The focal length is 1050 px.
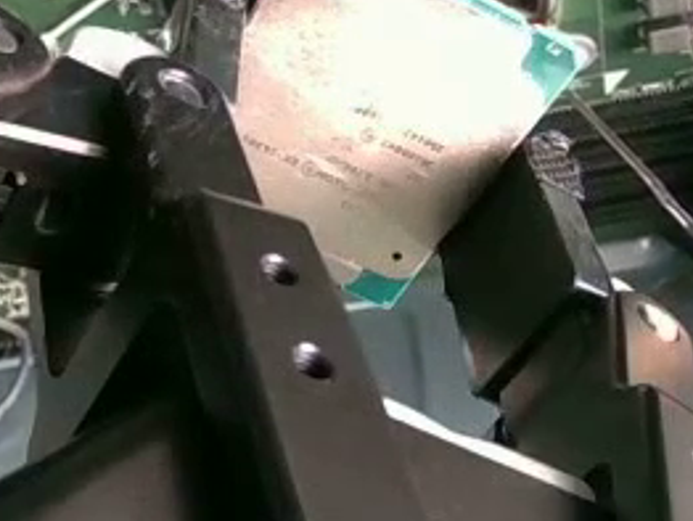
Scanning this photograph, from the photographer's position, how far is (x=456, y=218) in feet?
0.496

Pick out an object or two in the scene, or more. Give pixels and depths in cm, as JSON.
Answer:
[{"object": "cpu", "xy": [379, 99], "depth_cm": 14.2}, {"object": "thin lever rod", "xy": [657, 197], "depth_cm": 29.0}]

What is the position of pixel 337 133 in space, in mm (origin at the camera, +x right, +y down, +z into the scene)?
(-1, -18, 143)

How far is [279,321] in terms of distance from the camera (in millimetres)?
85

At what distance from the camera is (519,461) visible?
9.4 centimetres

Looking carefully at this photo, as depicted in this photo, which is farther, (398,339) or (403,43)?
(398,339)

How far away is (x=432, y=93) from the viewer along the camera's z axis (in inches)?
5.61

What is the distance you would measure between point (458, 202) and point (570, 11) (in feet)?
0.431

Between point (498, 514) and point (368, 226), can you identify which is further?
point (368, 226)

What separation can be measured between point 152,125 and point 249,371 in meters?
0.041

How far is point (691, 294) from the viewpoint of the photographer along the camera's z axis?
0.293 m

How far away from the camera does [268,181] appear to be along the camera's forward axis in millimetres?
146

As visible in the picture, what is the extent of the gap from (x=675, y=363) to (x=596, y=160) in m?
0.180

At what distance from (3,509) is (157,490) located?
0.035 ft

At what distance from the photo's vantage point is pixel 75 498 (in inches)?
2.76

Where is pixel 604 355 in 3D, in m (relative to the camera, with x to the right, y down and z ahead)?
(0.028, 0.010, 0.117)

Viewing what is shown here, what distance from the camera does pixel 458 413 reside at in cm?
27.0

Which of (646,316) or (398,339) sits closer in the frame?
(646,316)
